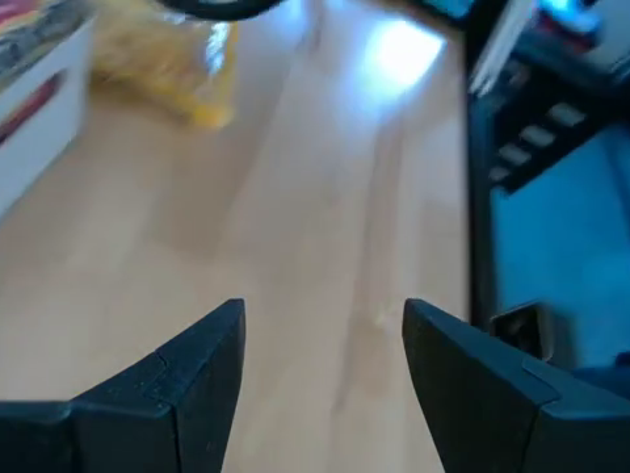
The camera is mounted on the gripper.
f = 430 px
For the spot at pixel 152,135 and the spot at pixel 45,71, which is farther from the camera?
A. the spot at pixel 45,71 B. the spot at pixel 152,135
B
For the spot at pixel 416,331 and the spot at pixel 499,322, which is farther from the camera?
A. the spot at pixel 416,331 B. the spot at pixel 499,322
B
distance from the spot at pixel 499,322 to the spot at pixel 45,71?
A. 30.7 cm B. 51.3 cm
A
